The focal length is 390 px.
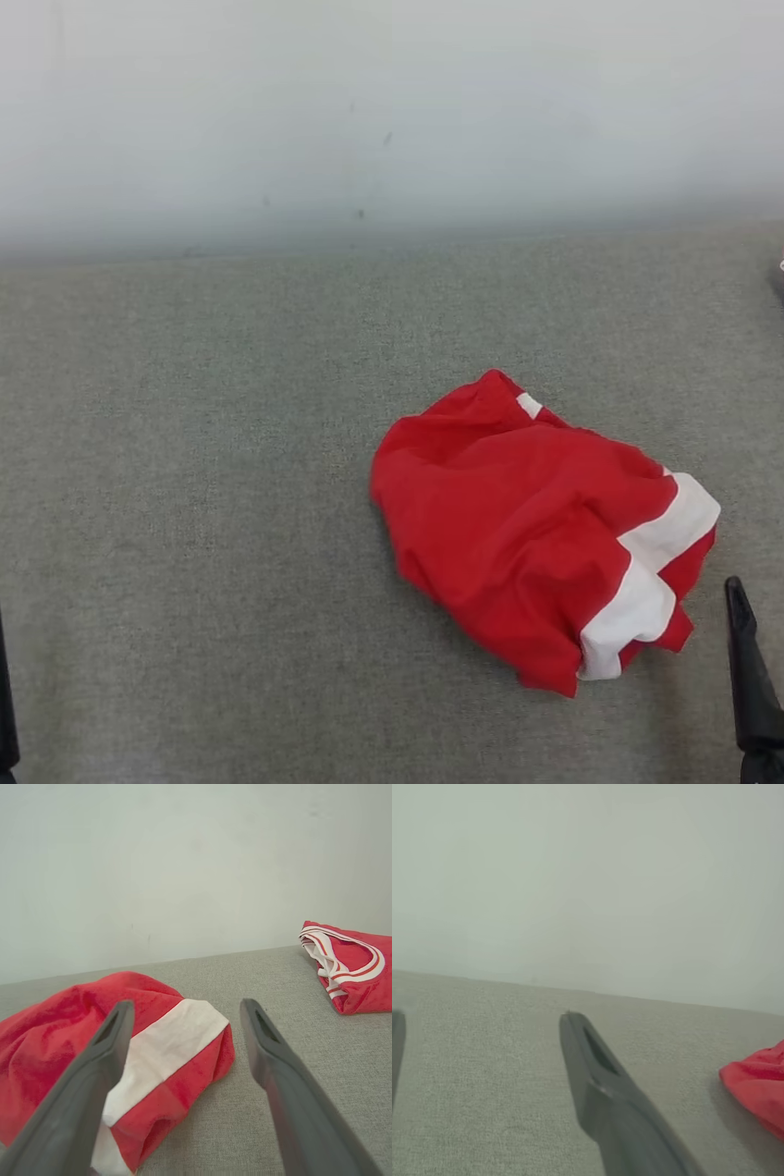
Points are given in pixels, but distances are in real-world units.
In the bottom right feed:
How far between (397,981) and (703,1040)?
334mm

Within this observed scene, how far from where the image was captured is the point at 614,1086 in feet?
0.274

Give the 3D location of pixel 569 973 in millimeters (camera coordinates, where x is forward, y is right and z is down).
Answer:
(692, -31, -12)

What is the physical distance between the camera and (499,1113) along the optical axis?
260 millimetres

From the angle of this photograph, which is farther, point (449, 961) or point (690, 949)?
point (690, 949)

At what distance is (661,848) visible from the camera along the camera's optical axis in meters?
0.653

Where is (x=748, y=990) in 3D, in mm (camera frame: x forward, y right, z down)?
(808, 279, 21)

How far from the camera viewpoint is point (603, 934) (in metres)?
0.681

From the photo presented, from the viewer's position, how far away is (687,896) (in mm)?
697

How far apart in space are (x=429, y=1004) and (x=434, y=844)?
295 mm

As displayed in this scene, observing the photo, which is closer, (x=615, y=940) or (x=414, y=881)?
(x=414, y=881)

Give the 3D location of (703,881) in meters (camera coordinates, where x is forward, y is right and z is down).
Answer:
(0.695, 0.173, -0.154)

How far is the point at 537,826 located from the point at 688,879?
0.256 metres

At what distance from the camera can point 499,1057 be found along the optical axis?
31.5 centimetres

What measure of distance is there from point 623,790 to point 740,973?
386mm

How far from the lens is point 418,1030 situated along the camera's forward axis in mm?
317

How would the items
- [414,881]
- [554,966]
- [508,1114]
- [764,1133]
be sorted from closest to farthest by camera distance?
[508,1114] → [764,1133] → [414,881] → [554,966]

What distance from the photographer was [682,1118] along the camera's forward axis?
31.3cm

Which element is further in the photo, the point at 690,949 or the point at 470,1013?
the point at 690,949

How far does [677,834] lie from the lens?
25.67 inches

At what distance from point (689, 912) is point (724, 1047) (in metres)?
0.320

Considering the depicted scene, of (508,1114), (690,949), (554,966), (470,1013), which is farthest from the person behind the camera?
(690,949)

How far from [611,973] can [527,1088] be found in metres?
0.443
